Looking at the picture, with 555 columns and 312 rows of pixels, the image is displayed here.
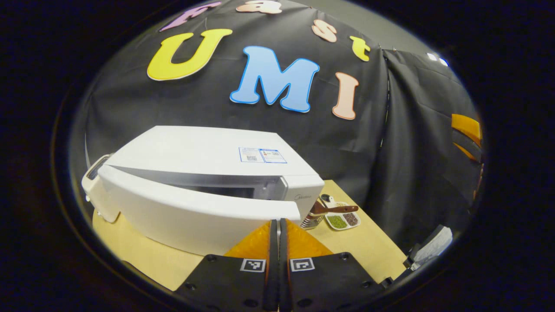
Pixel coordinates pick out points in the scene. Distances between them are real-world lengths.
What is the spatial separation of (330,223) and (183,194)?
0.502 meters

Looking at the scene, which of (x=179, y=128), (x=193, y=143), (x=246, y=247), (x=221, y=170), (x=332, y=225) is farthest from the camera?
(x=332, y=225)

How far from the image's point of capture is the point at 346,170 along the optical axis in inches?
31.37

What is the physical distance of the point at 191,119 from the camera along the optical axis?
0.444m

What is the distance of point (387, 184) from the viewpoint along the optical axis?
68.4cm

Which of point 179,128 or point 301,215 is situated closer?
point 301,215

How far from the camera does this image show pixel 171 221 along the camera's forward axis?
0.392ft

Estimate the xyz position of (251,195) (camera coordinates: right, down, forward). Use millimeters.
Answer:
(-51, 83, 259)

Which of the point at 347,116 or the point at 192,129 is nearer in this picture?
the point at 192,129

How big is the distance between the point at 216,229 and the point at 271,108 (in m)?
0.538

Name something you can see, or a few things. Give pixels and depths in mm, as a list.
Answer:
- sticker [266, 154]: 289 mm
- microwave oven [208, 151]: 243 mm
- microwave door [190, 212]: 117 mm

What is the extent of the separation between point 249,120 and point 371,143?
77.1 cm

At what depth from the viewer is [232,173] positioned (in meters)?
0.199

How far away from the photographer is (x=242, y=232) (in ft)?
0.459

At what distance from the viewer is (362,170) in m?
0.823

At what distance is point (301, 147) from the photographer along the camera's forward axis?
0.672m

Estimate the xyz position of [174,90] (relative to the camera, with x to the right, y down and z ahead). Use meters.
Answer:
(-0.388, -0.290, 0.350)

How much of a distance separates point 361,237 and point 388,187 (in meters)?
0.500
